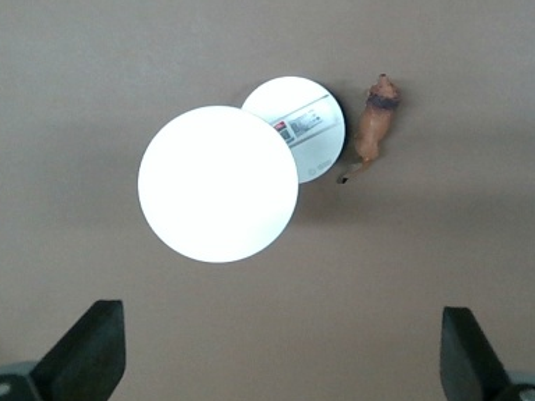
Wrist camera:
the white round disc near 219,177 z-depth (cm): 40
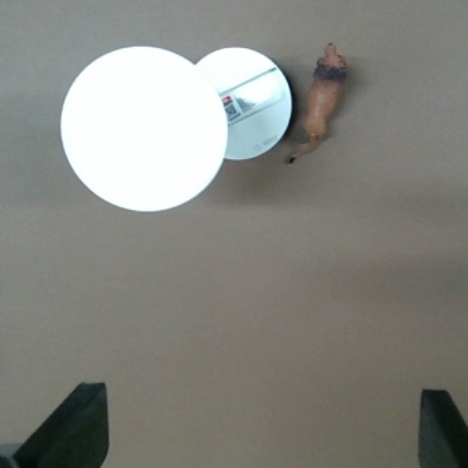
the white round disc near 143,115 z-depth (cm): 38
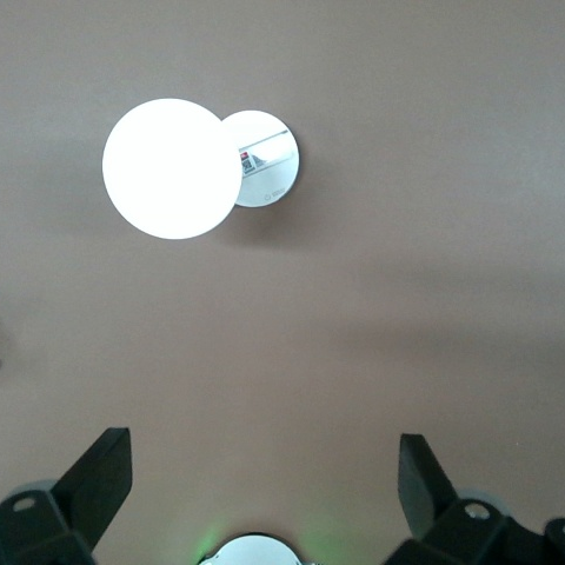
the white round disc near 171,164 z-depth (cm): 39
